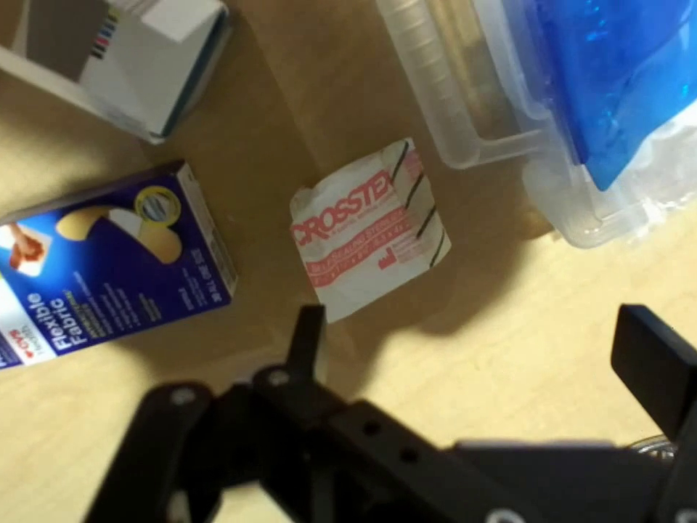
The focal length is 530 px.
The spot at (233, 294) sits 27 centimeters from the camera.
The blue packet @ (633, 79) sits 24 centimeters from the camera.
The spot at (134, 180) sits 25 centimeters from the camera.
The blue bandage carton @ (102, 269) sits 25 centimeters from the camera.
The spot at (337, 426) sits 9 centimeters from the camera.
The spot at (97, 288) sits 26 centimeters from the camera.
